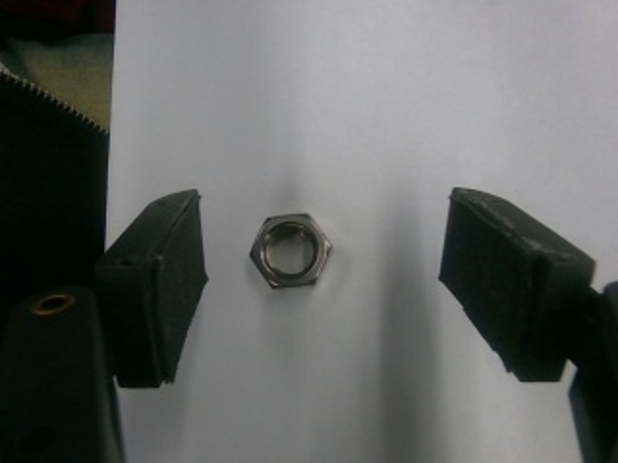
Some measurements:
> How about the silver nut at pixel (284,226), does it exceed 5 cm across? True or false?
false
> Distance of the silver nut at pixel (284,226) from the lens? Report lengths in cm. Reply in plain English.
Along the camera's viewing axis, the silver nut at pixel (284,226) is 11.9 cm out.
